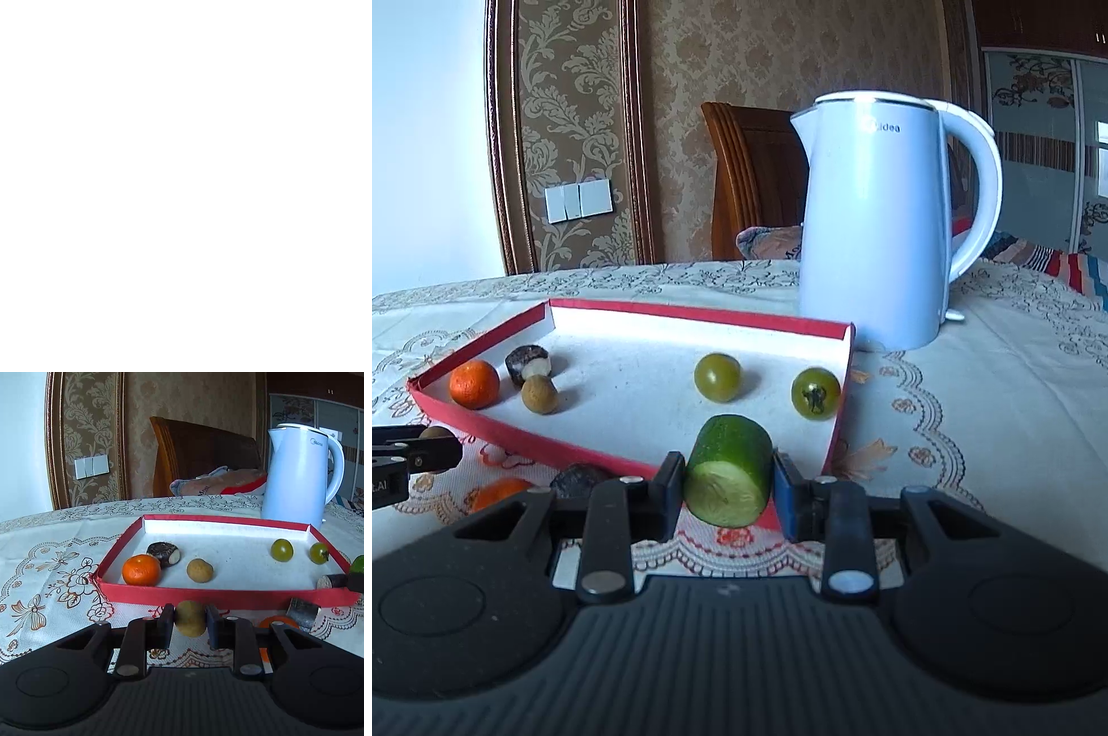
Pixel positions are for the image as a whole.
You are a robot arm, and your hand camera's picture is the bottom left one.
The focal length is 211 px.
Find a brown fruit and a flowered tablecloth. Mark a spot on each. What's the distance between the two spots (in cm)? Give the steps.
Brown fruit: at (190, 618), depth ≈ 13.6 cm
Flowered tablecloth: at (38, 568), depth ≈ 27.4 cm
Difference in the image plane ≈ 24.6 cm
Depth difference = 27.4 - 13.6 = 13.8 cm
Straight-line distance = √(difference in the image plane² + depth difference²) = √(24.6² + 13.8²) = 28.2 cm
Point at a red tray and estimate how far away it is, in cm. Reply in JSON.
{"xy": [220, 594], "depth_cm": 19.8}
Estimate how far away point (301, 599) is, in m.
0.18
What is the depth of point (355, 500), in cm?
252.7
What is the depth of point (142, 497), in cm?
119.5
